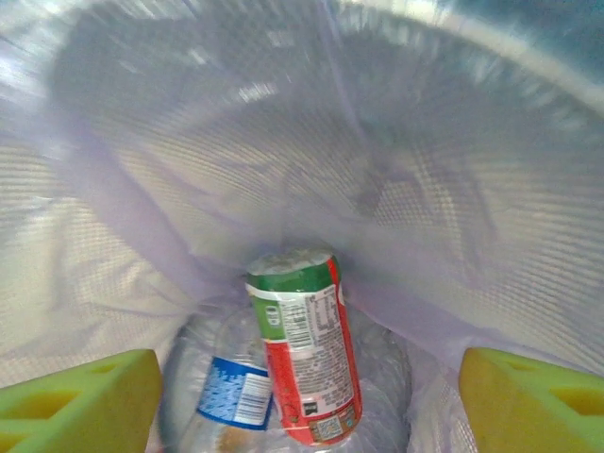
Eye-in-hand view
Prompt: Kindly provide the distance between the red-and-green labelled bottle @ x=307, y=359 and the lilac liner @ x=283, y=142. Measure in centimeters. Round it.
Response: 14 centimetres

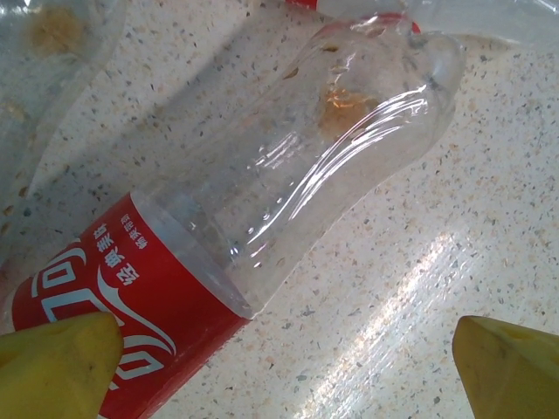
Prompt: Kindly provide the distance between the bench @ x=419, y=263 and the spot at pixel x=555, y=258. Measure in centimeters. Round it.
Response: 8 centimetres

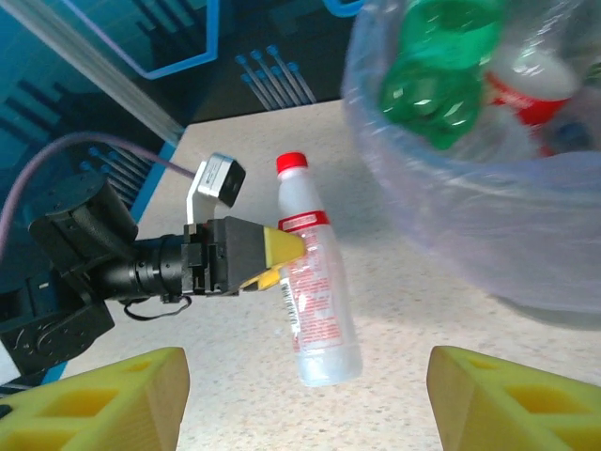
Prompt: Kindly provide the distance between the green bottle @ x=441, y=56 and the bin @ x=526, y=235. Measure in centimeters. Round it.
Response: 13 centimetres

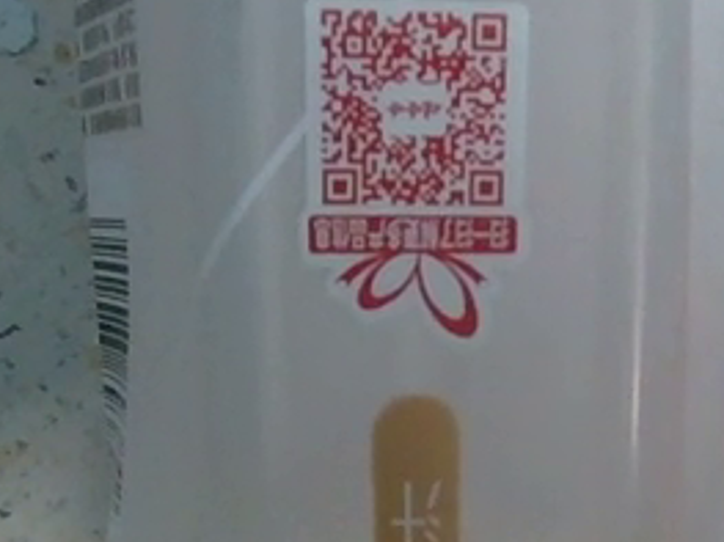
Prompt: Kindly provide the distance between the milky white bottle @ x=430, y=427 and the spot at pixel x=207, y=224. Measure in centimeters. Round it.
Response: 2 centimetres

